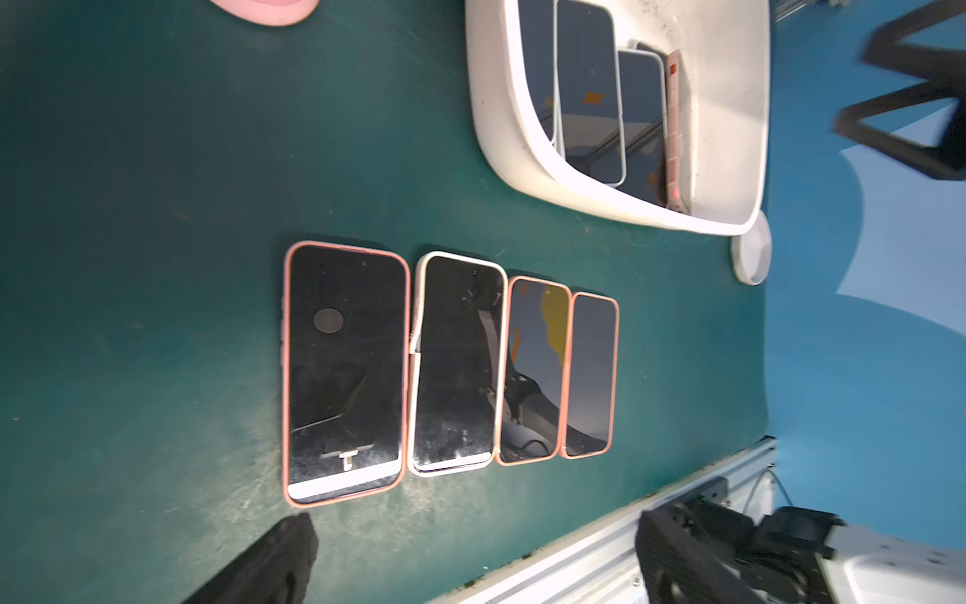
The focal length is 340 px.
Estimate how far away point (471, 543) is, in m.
0.276
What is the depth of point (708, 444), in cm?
48.8
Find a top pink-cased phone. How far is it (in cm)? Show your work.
Position in the image: (333, 246)
Endpoints: (283, 374), (408, 377)
Size in pixels = sqrt((408 - 283)**2 + (377 - 374)**2) = 125 px
Real size ~ 7.5 cm
Distance from the camera = focal length * real size / size in pixels = 340 * 7.5 / 125 = 20.4 cm
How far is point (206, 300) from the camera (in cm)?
17.9
